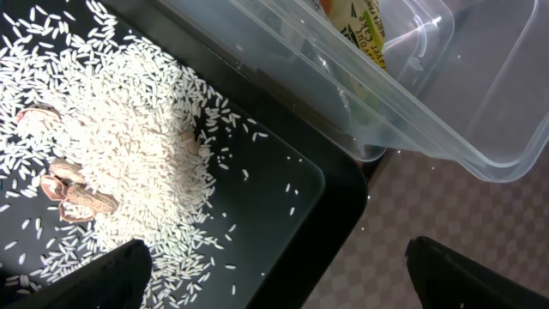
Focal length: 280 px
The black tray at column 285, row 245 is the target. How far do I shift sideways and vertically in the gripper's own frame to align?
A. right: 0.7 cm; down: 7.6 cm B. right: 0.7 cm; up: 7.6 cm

A

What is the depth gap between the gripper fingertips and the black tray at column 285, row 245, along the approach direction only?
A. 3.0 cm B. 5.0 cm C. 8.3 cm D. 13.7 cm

C

